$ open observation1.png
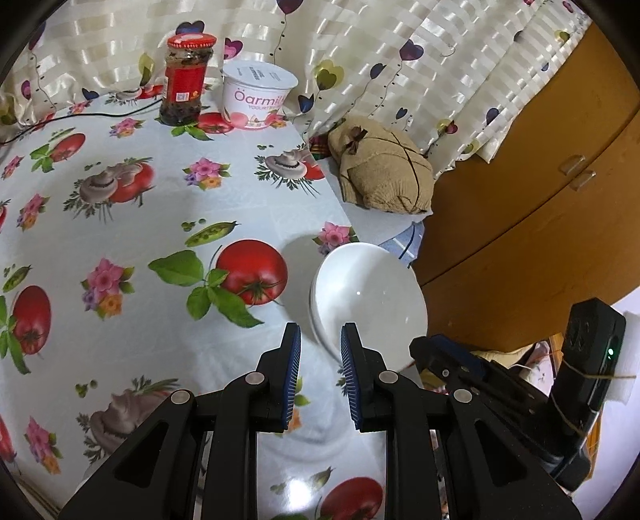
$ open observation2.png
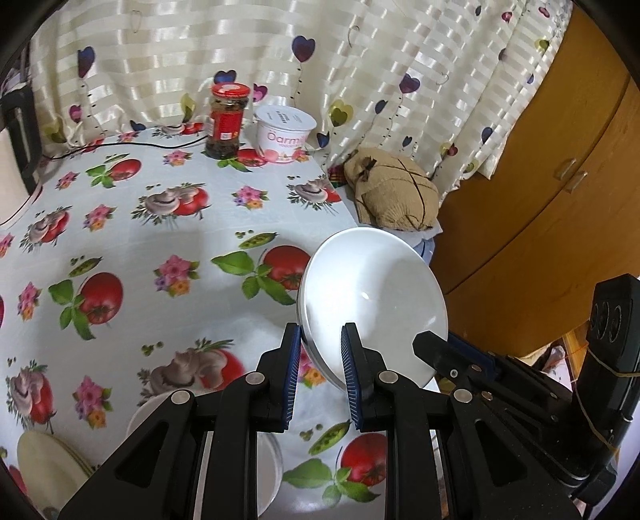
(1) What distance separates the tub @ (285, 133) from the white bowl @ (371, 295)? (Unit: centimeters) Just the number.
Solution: 33.3
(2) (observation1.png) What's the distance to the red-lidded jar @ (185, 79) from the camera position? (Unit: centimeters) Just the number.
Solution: 20.7
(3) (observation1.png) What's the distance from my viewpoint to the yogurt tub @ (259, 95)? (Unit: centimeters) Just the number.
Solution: 26.4
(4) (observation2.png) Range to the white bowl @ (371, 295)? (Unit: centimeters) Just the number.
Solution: 18.0
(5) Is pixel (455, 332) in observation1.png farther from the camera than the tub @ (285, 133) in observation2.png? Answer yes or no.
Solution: Yes.
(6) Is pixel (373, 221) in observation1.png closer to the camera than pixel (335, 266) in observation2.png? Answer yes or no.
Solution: No.
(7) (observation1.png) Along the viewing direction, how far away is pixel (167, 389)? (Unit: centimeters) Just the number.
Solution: 14.7
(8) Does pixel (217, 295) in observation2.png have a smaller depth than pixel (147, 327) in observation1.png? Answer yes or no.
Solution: No.
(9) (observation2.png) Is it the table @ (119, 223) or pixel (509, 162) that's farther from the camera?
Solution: pixel (509, 162)
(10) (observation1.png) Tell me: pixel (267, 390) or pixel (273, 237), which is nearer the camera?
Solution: pixel (267, 390)
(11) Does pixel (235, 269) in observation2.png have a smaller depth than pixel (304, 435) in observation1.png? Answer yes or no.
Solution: No.
